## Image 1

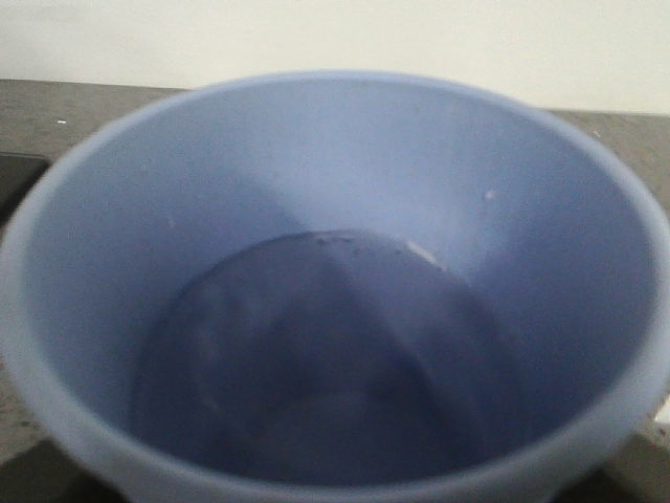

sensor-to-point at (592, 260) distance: 0.074 meters
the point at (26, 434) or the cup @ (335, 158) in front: The cup @ (335, 158)
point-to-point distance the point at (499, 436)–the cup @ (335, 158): 0.059 meters
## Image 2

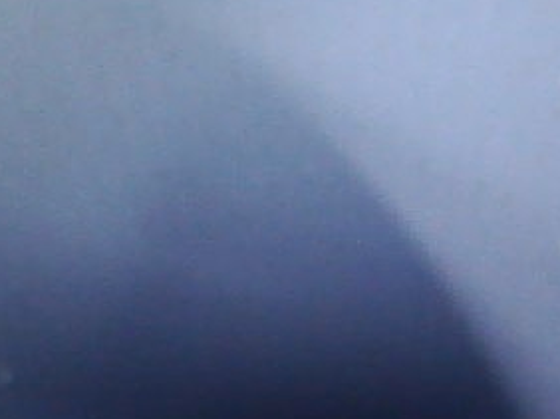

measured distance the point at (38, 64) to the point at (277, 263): 0.043 meters
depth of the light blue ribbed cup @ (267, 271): 0.129 meters
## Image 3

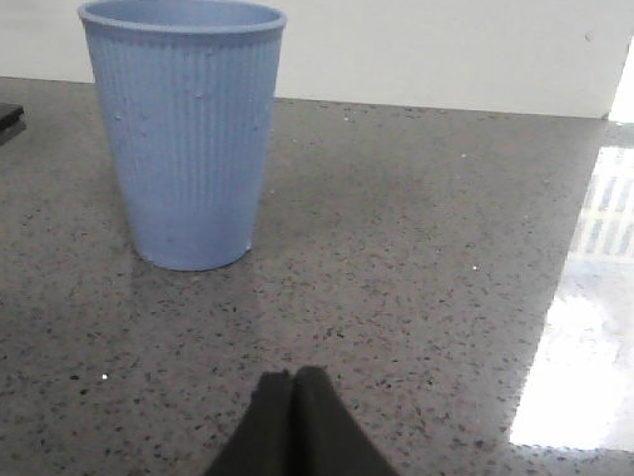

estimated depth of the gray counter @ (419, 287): 0.280 meters
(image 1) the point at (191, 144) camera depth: 0.091 meters
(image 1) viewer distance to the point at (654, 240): 0.064 meters
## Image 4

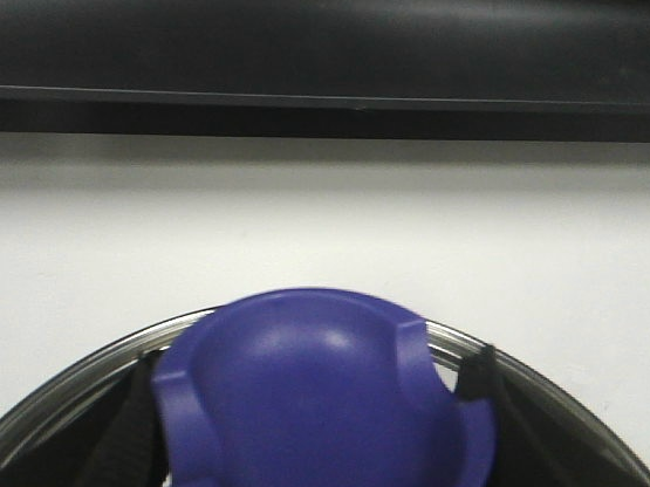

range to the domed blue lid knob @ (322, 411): 0.112 meters
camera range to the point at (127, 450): 0.085 meters
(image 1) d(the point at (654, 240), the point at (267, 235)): 0.069 meters
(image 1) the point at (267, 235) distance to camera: 0.107 meters
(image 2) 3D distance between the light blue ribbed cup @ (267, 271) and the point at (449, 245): 0.025 meters
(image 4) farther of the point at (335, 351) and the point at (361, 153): The point at (361, 153)
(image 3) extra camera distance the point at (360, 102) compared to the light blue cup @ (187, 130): 0.313 meters
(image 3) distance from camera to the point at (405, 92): 0.543 meters
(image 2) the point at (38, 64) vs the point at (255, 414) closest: The point at (38, 64)
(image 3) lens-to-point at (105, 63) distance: 0.228 meters
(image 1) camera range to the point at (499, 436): 0.078 meters
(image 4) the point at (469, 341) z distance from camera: 0.162 meters
